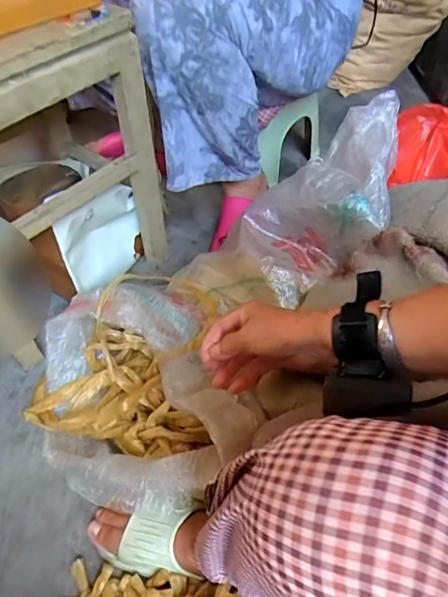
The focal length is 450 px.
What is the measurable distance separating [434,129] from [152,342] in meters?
0.723

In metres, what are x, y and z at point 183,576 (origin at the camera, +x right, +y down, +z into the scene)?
(-0.047, 0.323, 0.524)

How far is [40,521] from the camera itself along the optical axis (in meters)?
0.605

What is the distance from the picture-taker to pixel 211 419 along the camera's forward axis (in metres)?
0.515

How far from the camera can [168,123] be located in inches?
26.02

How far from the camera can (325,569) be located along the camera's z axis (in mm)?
199

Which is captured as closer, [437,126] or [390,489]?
[390,489]

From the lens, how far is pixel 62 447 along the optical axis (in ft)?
2.160

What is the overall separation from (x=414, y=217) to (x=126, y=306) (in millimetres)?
451

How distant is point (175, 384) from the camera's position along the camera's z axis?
23.21 inches

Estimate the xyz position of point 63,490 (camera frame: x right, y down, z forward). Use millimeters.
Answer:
(-223, 266, 625)

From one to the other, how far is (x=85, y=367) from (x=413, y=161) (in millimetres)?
753

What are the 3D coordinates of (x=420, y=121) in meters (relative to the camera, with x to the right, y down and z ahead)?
(0.400, -0.361, 0.917)

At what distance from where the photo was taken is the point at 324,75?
0.807m

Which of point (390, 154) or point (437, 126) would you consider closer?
point (390, 154)

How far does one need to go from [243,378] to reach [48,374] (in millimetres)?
398

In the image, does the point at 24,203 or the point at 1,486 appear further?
the point at 24,203

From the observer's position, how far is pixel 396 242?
24.23 inches

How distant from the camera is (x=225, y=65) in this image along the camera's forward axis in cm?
62.9

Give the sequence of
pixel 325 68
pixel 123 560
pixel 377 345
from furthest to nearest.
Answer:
pixel 325 68 → pixel 123 560 → pixel 377 345

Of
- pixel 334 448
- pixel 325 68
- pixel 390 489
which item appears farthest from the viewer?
pixel 325 68

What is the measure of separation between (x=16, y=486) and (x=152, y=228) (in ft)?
1.516

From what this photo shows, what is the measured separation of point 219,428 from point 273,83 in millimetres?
539
